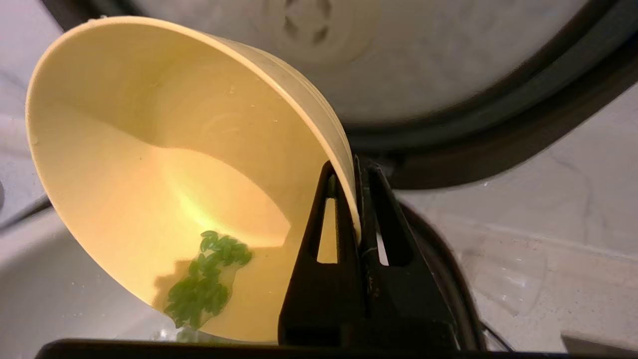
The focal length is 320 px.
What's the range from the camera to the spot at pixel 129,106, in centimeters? around 15.4 cm
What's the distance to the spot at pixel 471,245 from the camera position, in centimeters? around 42.8 cm
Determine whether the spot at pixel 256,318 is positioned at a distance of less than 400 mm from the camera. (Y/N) Y
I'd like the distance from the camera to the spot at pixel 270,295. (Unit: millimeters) around 171 mm
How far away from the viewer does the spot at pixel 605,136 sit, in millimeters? around 329 mm
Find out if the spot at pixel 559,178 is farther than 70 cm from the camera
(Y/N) N
